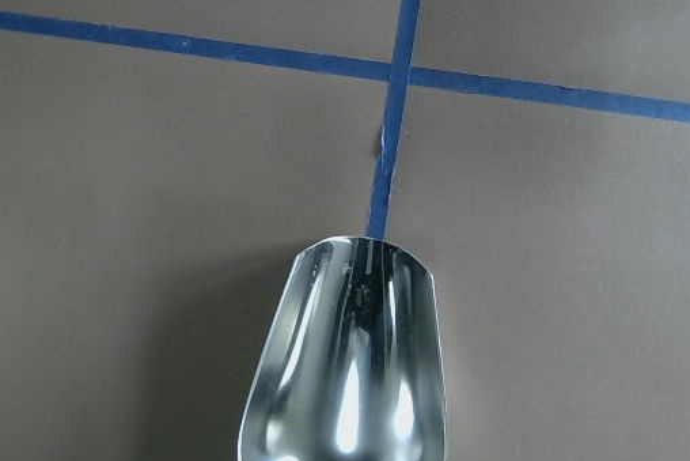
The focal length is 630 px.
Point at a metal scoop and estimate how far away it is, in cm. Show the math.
Location: (342, 439)
Edges: (254, 378), (442, 378)
Apparent size = 442 - 254 = 188 px
True size ≈ 9.4 cm
Depth = focal length · true size / apparent size = 630 · 9.4 / 188 = 31.5 cm
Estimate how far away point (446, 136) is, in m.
0.335
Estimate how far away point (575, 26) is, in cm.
33.3
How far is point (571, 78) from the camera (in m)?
0.332
